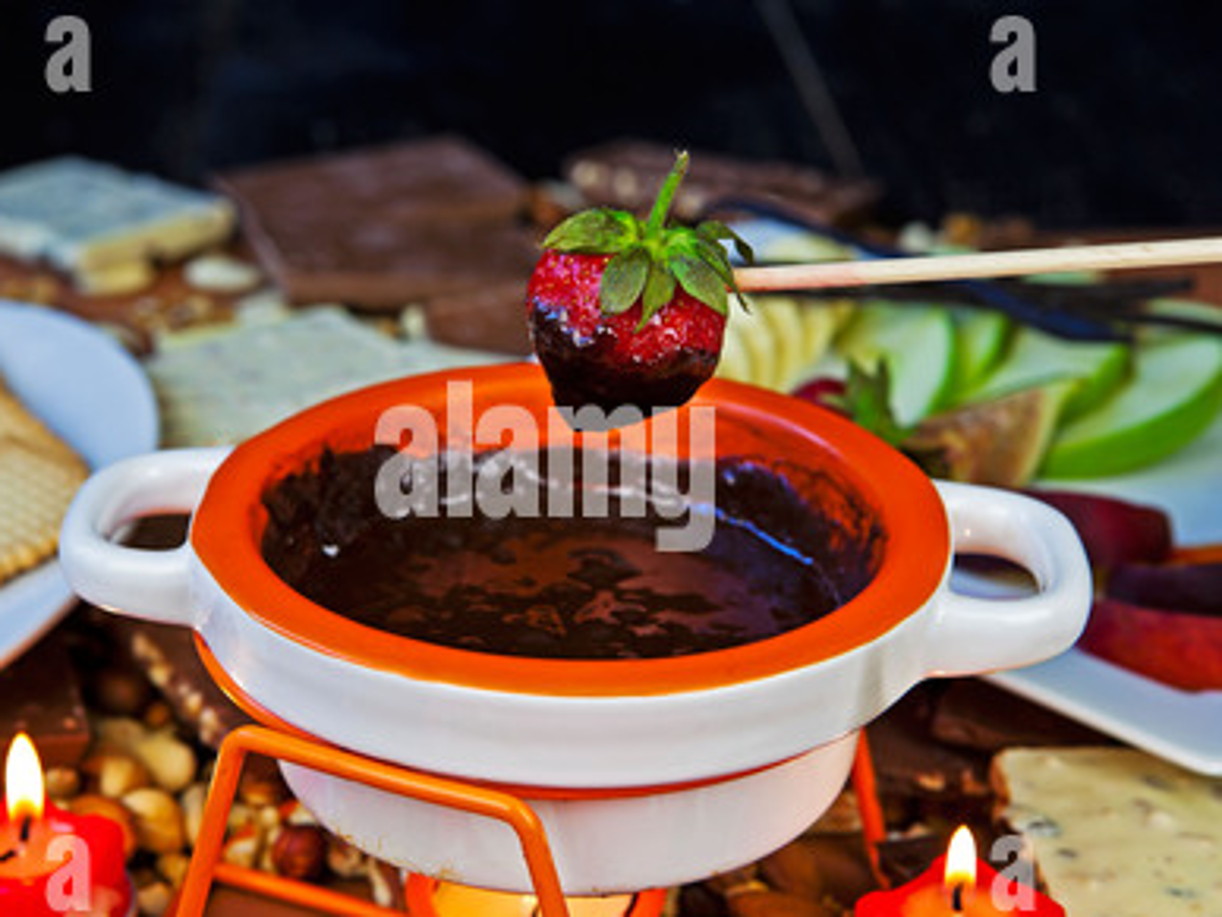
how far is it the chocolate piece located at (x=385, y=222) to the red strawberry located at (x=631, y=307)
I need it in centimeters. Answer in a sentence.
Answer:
The real-world distance between the chocolate piece located at (x=385, y=222) and the red strawberry located at (x=631, y=307) is approximately 40.0 cm.
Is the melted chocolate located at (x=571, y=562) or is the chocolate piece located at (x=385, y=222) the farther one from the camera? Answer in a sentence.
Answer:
Of the melted chocolate located at (x=571, y=562) and the chocolate piece located at (x=385, y=222), the more distant from the viewpoint is the chocolate piece.
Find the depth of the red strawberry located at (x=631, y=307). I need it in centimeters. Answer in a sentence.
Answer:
From the viewpoint of this photo, the red strawberry located at (x=631, y=307) is 40.5 cm away.
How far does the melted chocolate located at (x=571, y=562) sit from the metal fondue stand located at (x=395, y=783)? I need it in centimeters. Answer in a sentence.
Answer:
Between the metal fondue stand located at (x=395, y=783) and the melted chocolate located at (x=571, y=562), the distance is 6.4 cm.
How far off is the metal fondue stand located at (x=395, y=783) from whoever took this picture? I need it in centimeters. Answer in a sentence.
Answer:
The image puts the metal fondue stand located at (x=395, y=783) at a depth of 39.4 cm.
